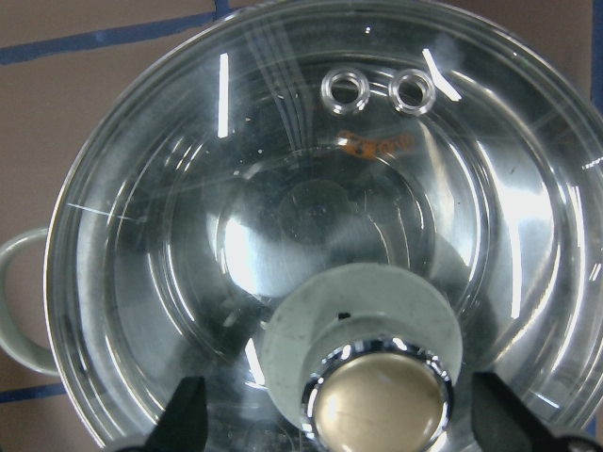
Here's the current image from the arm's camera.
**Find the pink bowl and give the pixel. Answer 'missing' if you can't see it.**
missing

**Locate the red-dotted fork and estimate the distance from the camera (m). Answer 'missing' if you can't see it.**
missing

**What distance is the surface at (48,108) from the camera at?**
Its depth is about 0.281 m.

**What is the direct line distance between the pale knob seen at (377,406) and the surface at (355,329)? Answer 'missing' if you can't see it.**
0.022 m

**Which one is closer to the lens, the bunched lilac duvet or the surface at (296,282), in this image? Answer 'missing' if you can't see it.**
missing

**Relative to the camera, is the surface at (486,209) farther off than the surface at (55,144)?**
no

